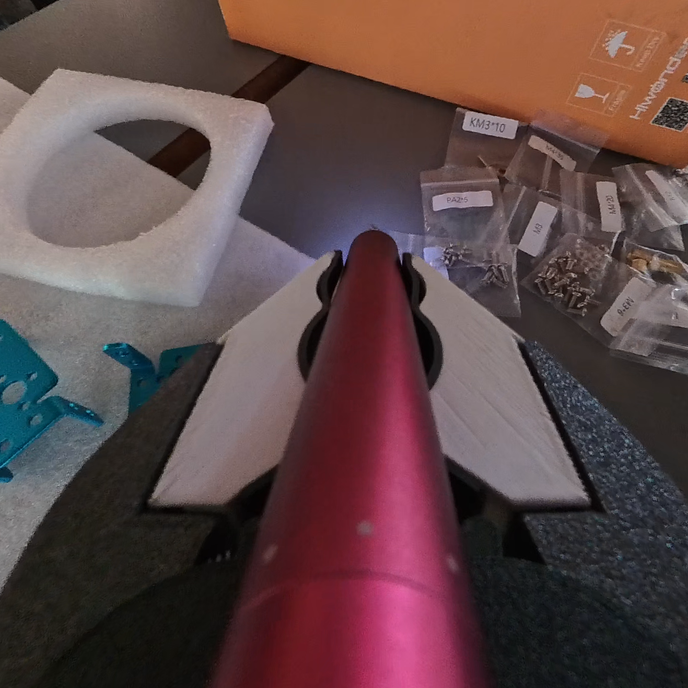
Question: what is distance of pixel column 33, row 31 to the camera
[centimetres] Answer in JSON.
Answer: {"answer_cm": 26.5}

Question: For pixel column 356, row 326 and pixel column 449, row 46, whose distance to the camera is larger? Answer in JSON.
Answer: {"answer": "pixel column 449, row 46"}

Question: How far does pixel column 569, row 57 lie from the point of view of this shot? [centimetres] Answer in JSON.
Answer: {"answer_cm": 18.2}

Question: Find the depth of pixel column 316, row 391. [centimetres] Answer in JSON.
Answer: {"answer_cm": 7.3}

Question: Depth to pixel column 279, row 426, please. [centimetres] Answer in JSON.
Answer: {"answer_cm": 7.8}

